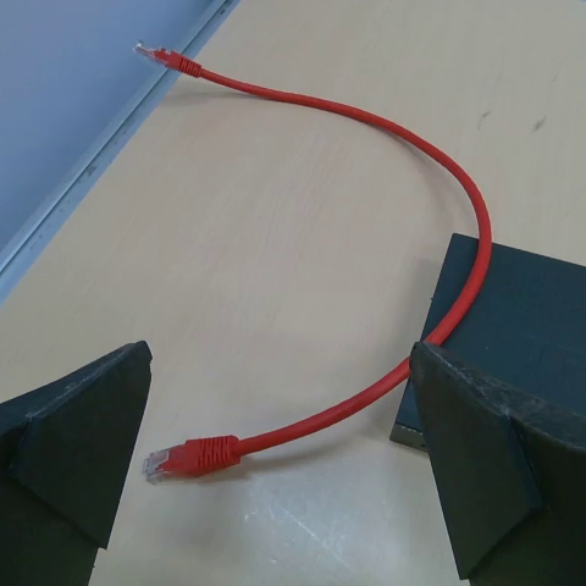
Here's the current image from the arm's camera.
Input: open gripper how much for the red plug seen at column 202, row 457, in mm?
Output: The red plug seen at column 202, row 457 measures 14 mm across.
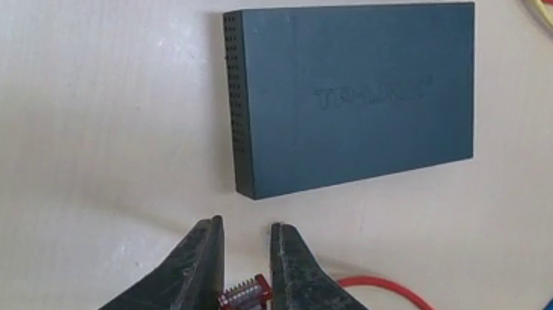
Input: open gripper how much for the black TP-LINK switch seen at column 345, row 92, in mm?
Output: The black TP-LINK switch seen at column 345, row 92 measures 96 mm across.
